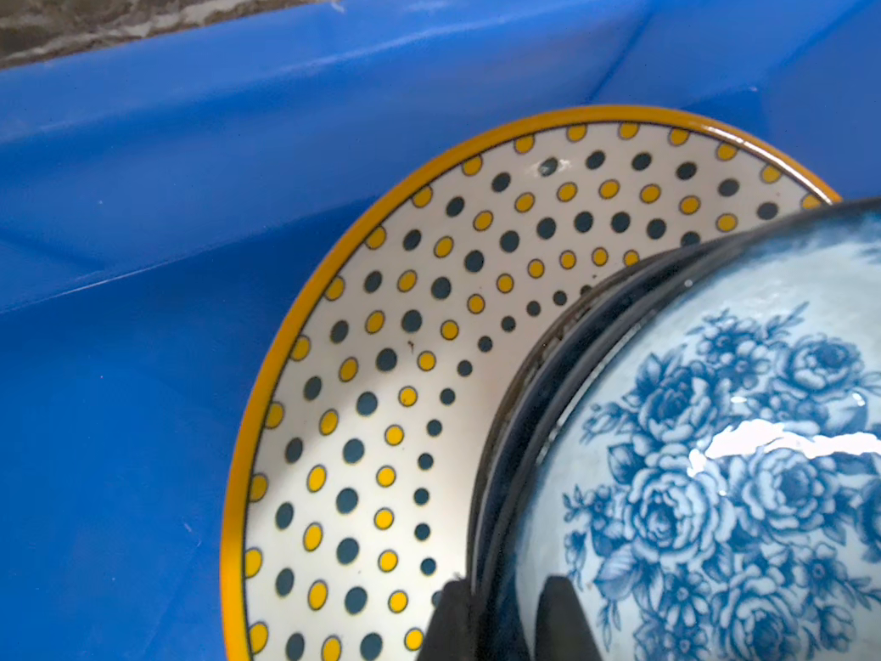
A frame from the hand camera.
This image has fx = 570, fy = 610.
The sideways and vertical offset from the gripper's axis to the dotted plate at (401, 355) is 27 millimeters left and 1 millimeter up.
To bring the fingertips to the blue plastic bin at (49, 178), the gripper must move 84 millimeters left, 57 millimeters up and 45 millimeters forward.
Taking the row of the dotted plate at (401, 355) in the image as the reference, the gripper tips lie below it.
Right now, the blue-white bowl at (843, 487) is 80 millimeters from the gripper tips.
